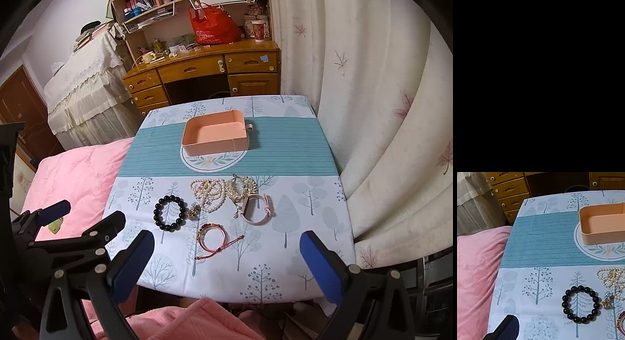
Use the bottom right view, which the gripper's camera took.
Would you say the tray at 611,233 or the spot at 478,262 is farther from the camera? The spot at 478,262.
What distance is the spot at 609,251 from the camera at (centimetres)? Around 39.2 centimetres.
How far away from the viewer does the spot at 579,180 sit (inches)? Around 55.7 inches.
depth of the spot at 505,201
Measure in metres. Around 1.369 metres.
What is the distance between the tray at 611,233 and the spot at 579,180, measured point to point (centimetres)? Around 126.2 centimetres.
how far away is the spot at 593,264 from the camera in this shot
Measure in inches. Around 15.2 inches.
